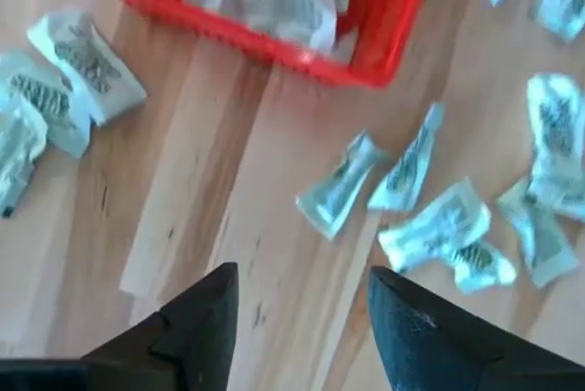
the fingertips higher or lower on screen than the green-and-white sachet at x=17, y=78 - lower
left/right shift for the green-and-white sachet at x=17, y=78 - 15.0 cm left
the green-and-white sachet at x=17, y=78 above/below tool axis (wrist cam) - 5.6 cm up
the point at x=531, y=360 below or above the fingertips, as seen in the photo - below
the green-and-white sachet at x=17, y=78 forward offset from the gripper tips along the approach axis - 12.4 cm
